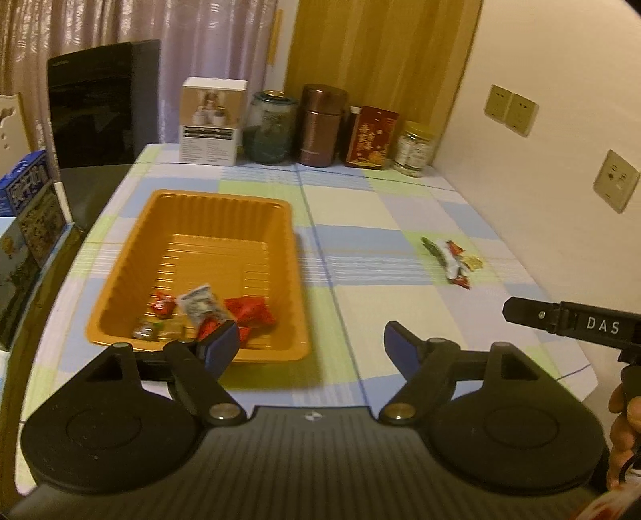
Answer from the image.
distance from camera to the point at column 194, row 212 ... 42.7 centimetres.
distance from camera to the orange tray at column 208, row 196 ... 42.2 centimetres.
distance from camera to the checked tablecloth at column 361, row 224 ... 56.1 centimetres.
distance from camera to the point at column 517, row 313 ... 17.7 centimetres.
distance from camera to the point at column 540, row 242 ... 51.6 centimetres.
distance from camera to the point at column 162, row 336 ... 29.7 centimetres.
